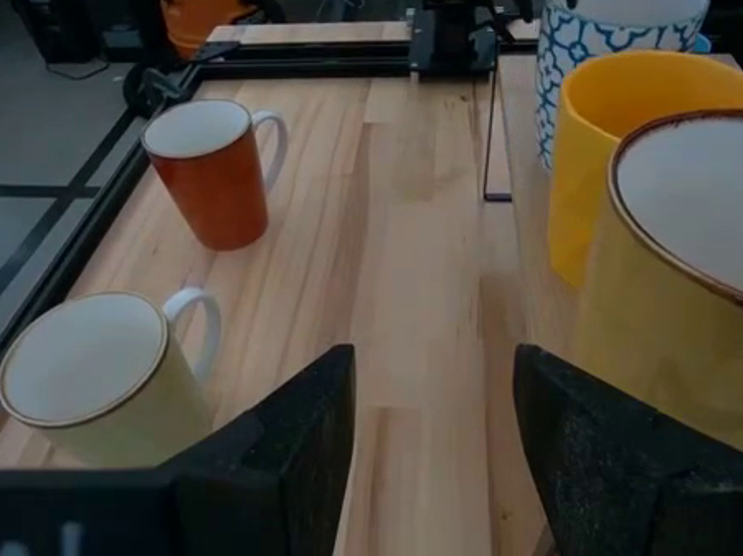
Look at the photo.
how far from the orange mug at x=198, y=141 are the gripper tips right now
Roughly is fine.
Answer: I'd put it at 417 millimetres.
Are my fingertips within 500 millimetres of the handle at x=190, y=294? Answer yes or no.
Answer: yes
